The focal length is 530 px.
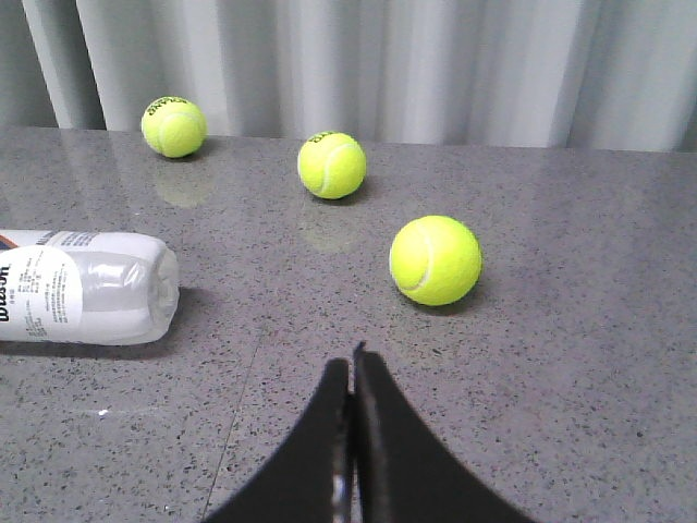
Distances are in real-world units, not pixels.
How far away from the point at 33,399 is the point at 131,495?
0.101 meters

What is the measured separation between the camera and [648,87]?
62.7cm

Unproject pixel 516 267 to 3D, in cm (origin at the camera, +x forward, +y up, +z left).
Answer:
(44.8, -1.5, -14.3)

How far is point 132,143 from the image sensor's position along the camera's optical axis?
65.8cm

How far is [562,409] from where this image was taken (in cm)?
32.6

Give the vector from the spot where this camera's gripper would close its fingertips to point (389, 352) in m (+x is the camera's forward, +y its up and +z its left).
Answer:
(0.246, -0.038, -0.027)

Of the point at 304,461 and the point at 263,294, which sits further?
the point at 263,294

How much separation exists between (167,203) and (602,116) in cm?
52.2

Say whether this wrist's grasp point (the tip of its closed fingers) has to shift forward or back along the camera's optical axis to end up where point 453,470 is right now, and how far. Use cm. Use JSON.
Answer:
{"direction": "back", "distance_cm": 4.4}

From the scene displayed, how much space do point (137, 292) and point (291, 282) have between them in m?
0.128

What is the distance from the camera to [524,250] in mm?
471

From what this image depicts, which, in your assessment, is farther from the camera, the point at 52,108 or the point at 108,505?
the point at 52,108

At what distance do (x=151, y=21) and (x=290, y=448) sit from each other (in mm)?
670

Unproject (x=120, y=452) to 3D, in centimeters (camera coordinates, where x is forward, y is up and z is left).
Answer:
(29.8, -11.2, 12.4)

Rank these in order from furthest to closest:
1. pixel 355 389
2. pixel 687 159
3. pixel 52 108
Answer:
1. pixel 52 108
2. pixel 687 159
3. pixel 355 389

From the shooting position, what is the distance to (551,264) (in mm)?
452

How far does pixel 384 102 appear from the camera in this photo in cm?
66.8

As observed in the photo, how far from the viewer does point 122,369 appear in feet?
1.144

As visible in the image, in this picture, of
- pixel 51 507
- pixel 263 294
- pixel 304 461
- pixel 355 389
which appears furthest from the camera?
pixel 263 294

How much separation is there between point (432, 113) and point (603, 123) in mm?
213

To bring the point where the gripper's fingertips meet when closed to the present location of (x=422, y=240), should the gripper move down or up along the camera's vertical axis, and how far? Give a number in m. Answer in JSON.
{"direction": "up", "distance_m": 0.038}

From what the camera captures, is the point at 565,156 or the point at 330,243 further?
the point at 565,156

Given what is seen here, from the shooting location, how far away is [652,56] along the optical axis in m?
0.609

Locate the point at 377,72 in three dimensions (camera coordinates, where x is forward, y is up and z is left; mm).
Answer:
(649, 213, -39)

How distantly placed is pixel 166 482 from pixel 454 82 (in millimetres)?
526

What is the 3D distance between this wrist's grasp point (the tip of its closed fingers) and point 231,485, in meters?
0.199

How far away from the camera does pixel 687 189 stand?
0.572m
